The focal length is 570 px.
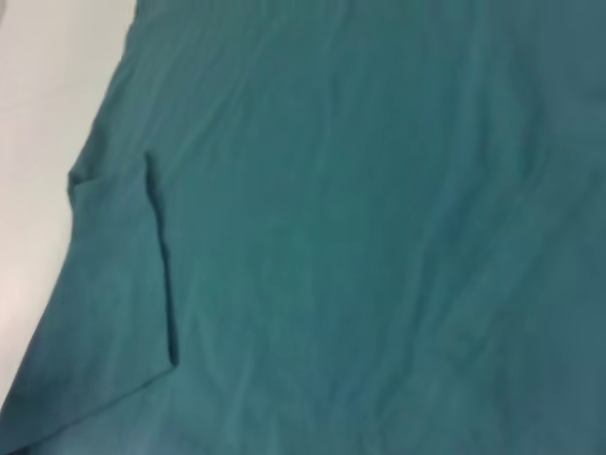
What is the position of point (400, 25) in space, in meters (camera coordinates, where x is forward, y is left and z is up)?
(0.340, -0.054, 0.120)

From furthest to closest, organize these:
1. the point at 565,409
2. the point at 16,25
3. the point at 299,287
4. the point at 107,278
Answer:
1. the point at 16,25
2. the point at 107,278
3. the point at 299,287
4. the point at 565,409

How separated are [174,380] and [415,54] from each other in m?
0.24

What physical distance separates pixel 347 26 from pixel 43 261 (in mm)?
333

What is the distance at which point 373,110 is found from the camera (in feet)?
1.08

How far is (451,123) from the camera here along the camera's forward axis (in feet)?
0.97

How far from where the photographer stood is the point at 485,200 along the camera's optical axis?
0.887 ft

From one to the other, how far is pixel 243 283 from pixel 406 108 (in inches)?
5.52

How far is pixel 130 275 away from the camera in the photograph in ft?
1.36

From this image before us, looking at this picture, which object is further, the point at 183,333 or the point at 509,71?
the point at 183,333

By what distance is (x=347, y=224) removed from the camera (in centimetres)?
31.5

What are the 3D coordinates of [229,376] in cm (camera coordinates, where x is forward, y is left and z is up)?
(33.1, 4.5, -8.5)

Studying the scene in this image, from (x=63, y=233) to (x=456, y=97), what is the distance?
1.185 feet

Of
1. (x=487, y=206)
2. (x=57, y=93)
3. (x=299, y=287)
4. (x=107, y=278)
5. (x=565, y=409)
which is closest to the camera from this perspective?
(x=565, y=409)

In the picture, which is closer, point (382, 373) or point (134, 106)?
point (382, 373)

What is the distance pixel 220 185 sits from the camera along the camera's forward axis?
1.286ft

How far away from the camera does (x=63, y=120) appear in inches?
22.60

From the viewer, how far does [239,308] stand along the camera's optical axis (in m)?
0.34

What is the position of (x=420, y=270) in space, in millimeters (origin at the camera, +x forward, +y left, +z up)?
(280, -55, -20)

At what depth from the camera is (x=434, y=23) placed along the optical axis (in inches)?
12.76

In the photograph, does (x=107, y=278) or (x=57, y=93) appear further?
(x=57, y=93)

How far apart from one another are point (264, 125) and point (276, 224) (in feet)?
0.25

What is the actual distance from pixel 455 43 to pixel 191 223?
205 mm
